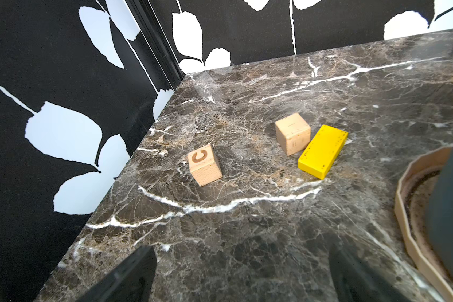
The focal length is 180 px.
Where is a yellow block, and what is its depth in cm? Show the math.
Location: (319, 155)
Endpoints: (309, 173), (335, 128)
Apparent size = √((335 − 309)² + (173 − 128)²) = 52 px
Real size ≈ 5.8 cm
Depth = focal length × real size / apparent size = 180 × 5.8 / 52 = 20.1 cm
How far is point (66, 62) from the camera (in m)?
0.26
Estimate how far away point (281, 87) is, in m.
0.30
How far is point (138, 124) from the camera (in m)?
0.37
